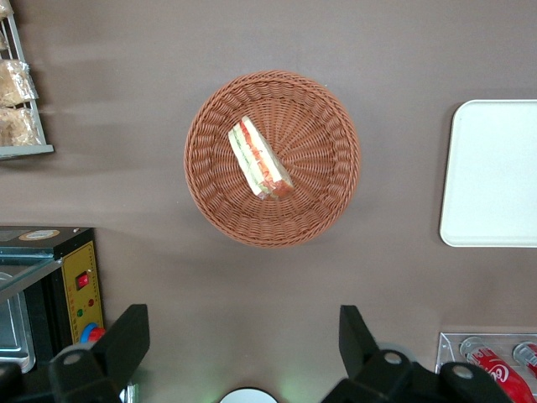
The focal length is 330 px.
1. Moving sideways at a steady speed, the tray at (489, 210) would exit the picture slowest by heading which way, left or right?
left
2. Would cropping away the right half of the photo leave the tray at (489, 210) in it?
no
